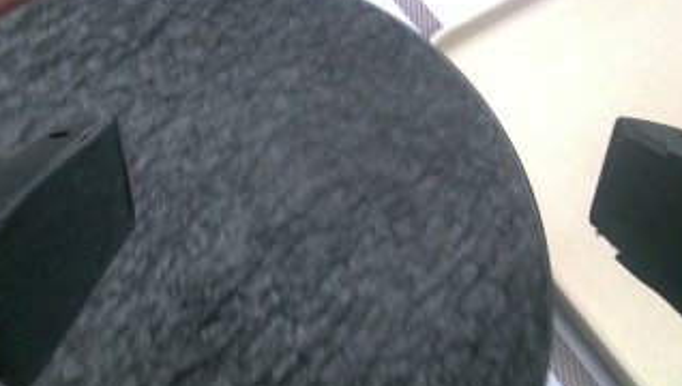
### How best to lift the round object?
Hold it firmly by its rim

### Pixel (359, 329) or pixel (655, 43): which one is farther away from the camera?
pixel (655, 43)

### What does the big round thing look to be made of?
Dark stone, perhaps slate

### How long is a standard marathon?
A standard marathon is about 42.2 kilometres long.

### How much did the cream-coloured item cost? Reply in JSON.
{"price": null, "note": "can't tell from the photo"}

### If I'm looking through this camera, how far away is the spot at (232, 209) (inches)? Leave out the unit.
6.0

